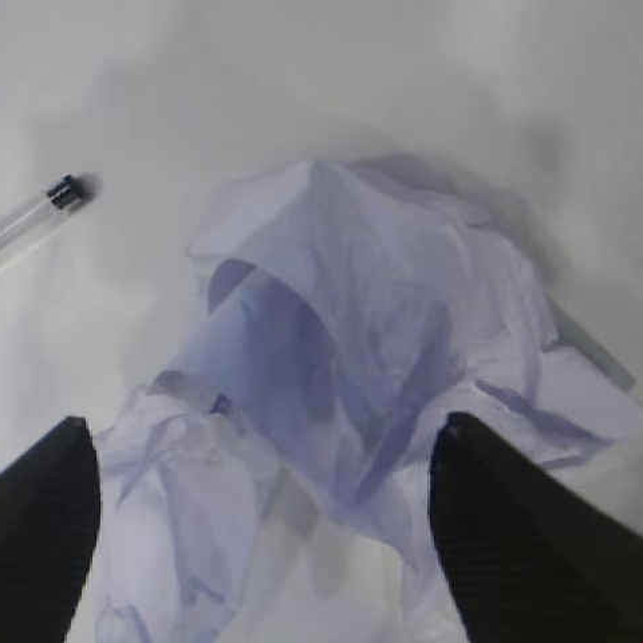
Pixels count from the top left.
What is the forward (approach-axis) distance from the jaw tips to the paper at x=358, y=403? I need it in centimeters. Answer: Roughly 1.0 centimeters
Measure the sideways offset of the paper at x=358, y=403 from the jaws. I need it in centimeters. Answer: Right by 2.0 centimeters
